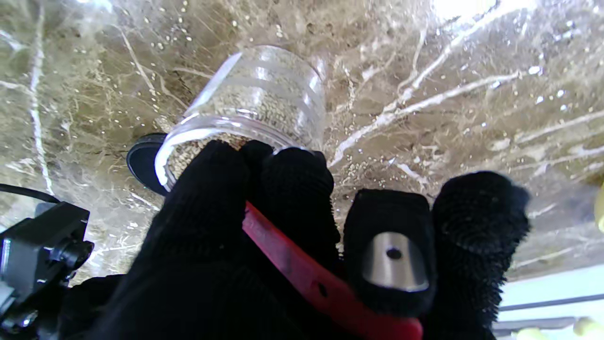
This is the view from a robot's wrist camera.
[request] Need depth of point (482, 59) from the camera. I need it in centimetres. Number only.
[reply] 17
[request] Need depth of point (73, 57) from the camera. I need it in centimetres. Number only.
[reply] 18
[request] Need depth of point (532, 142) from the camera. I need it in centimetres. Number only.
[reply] 22
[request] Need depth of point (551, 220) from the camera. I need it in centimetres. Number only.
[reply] 30
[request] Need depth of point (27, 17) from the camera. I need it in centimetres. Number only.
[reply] 17
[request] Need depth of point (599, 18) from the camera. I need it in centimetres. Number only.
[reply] 15
